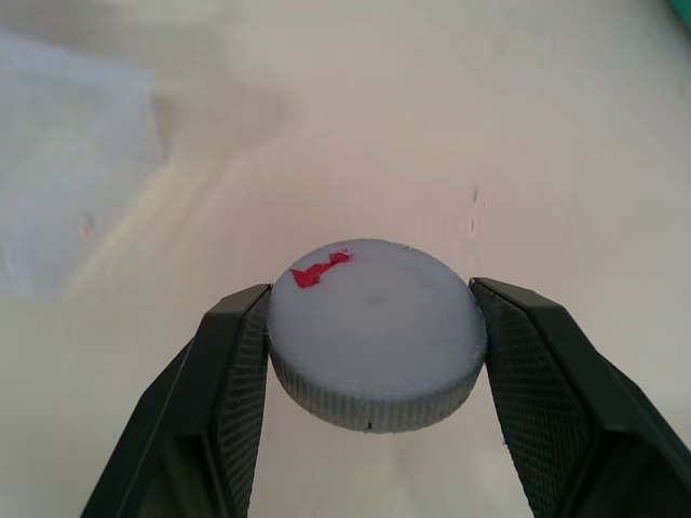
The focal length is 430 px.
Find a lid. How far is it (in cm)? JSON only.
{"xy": [374, 329], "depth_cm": 8.7}
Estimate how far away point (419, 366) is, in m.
0.080
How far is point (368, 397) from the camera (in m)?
0.075
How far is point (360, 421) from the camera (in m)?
0.077
